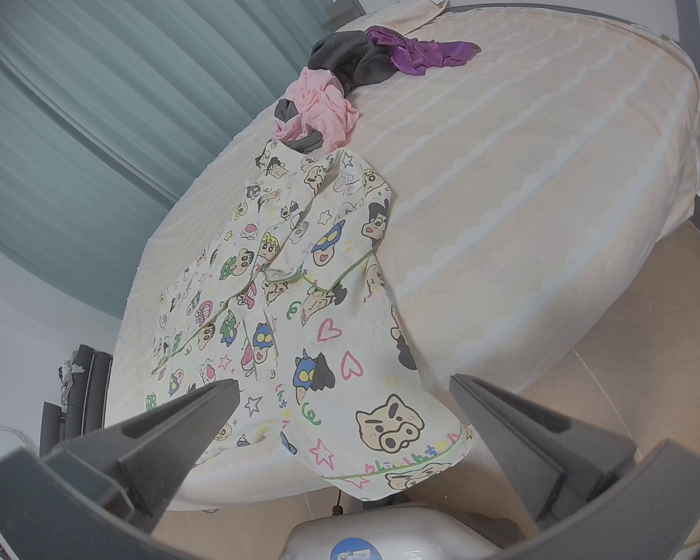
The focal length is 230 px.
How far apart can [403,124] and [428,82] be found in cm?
14.1

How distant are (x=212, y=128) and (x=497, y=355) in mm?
1742

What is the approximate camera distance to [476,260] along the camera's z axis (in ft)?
0.598

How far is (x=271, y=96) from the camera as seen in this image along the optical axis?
1174mm

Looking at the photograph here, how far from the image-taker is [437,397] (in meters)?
0.158

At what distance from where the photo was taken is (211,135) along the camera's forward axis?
1191 millimetres

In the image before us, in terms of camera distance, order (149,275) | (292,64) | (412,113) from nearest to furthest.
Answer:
(412,113)
(149,275)
(292,64)

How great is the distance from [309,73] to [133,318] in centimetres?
103.0

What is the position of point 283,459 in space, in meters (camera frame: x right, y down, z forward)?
(-0.064, 0.181, 0.194)

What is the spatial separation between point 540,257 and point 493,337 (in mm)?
75

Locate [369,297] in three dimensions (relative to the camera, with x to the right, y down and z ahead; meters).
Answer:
(0.018, 0.016, 0.210)

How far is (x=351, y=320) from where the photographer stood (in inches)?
8.13

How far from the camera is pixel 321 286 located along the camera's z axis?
23.4 centimetres

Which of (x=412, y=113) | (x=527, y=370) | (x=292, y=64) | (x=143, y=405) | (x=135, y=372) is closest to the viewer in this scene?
(x=527, y=370)

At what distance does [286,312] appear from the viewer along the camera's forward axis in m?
0.255

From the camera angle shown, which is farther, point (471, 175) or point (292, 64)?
point (292, 64)

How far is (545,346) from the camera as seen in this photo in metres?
0.134

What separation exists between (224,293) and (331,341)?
0.832 ft

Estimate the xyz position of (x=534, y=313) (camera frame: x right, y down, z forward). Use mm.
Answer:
(136, 26, 145)

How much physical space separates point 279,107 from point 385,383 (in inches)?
24.14

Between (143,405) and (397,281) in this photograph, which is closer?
(397,281)

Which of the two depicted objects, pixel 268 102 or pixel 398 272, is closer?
pixel 398 272

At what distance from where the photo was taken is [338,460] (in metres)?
0.166
